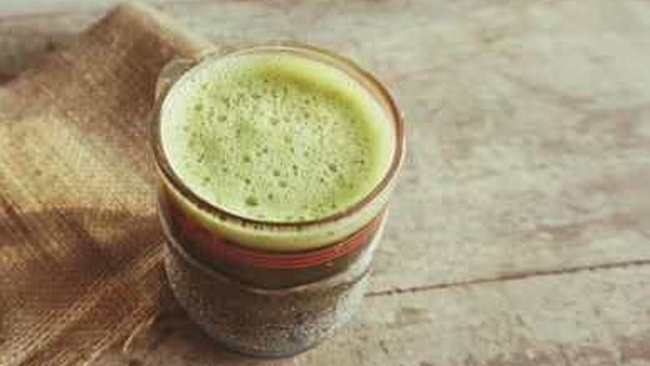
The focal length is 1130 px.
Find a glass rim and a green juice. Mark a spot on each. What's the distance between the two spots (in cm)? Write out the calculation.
Glass rim: at (303, 51), depth ≈ 38.0 cm
Green juice: at (276, 138), depth ≈ 36.4 cm
Gap across the image ≈ 3.1 cm
Depth gap = 38.0 - 36.4 = 1.6 cm
Total distance = √(gap across the image² + depth gap²) = √(3.1² + 1.6²) = 3.5 cm
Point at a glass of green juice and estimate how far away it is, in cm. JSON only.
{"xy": [272, 188], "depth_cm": 34.9}
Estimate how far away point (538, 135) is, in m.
0.459
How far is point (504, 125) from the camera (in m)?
0.463
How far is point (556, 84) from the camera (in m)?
0.483
